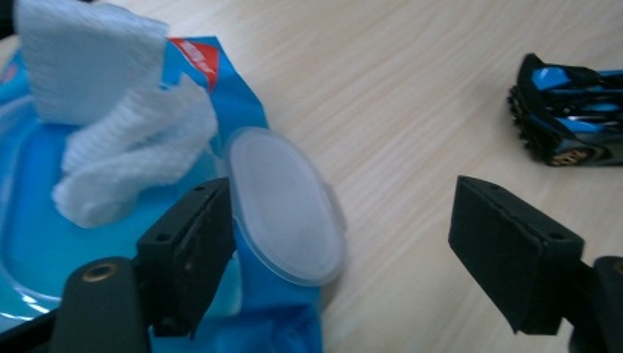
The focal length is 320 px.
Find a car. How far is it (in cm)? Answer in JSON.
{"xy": [570, 111], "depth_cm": 19.0}
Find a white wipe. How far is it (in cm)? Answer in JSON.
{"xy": [110, 116], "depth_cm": 10.2}
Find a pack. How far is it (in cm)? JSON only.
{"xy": [28, 221], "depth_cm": 9.6}
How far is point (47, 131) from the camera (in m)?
0.110
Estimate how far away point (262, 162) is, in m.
0.161
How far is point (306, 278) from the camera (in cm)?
13.4
